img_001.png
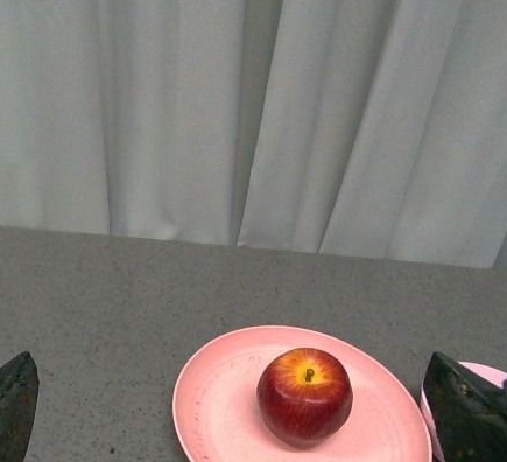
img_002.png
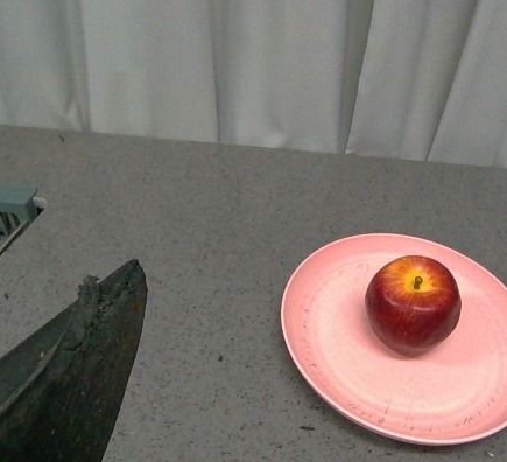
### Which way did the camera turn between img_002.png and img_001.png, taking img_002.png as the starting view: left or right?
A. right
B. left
A

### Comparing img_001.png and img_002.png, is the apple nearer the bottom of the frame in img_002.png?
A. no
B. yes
A

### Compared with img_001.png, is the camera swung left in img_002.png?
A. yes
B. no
A

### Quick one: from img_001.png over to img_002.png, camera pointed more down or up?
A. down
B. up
A

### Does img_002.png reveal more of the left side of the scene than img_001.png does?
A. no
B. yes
B

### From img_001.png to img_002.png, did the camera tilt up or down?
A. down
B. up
A

